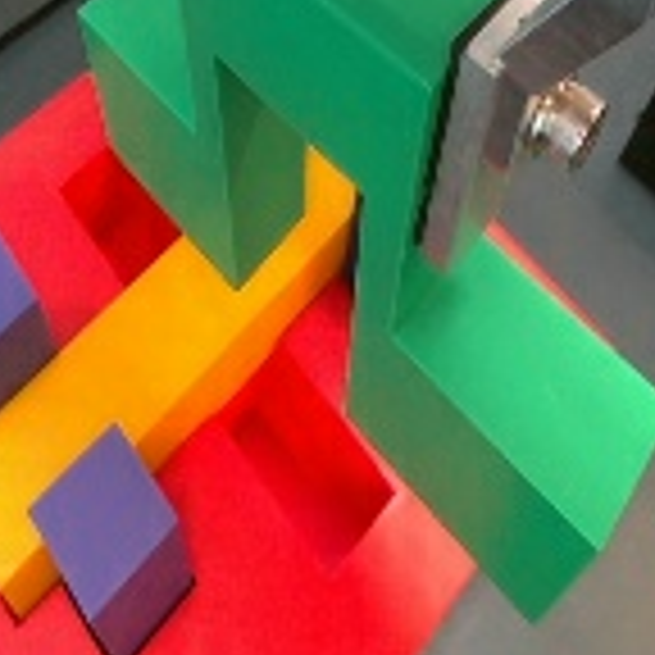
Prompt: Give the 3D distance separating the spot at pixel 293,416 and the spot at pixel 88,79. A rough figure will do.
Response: 15 cm.

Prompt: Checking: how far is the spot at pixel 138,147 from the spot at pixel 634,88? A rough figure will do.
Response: 32 cm.

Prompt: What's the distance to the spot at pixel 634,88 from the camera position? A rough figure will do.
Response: 42 cm.

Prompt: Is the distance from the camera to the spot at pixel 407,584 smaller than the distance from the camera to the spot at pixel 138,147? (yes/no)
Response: No.

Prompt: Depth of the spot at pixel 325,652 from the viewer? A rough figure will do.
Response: 24 cm.

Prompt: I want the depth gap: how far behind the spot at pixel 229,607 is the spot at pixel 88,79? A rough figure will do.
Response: 7 cm.

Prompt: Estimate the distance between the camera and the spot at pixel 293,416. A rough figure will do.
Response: 30 cm.

